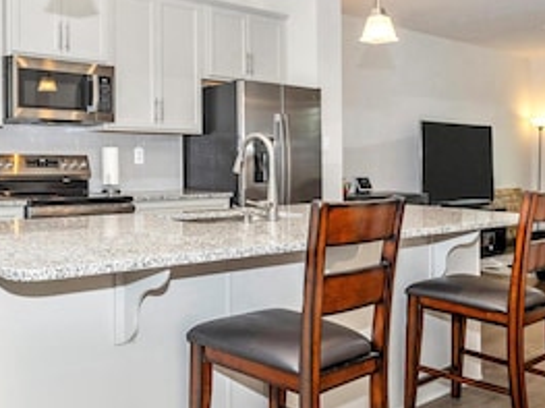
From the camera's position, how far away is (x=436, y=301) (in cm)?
283

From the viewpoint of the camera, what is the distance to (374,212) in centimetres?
184

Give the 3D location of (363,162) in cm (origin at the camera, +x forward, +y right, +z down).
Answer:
(737, 94, -46)

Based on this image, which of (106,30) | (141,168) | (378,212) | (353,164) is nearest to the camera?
(378,212)

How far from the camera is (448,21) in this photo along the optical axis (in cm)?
735

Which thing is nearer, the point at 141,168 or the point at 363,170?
the point at 141,168

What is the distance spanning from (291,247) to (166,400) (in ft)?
2.16

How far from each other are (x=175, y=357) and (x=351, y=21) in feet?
18.8

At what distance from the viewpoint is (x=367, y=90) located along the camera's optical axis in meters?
7.35

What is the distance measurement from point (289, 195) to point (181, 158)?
0.95 m

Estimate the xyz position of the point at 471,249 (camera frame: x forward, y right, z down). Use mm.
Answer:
(3387, 930, 213)

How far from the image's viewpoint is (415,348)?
2.97m

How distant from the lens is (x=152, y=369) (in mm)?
2036

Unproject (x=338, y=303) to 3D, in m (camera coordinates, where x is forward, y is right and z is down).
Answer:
(1.80, 0.16, 0.26)

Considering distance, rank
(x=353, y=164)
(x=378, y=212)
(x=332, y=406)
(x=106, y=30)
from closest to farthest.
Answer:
(x=378, y=212) < (x=332, y=406) < (x=106, y=30) < (x=353, y=164)

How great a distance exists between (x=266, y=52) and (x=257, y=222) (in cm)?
329

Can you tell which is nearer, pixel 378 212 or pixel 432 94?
pixel 378 212

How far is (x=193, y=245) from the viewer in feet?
5.86

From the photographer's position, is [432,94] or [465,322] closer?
[465,322]

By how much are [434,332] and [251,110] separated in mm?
2163

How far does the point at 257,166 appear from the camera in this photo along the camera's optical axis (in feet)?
16.3

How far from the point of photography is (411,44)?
785 cm

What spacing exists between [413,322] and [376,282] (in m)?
1.13
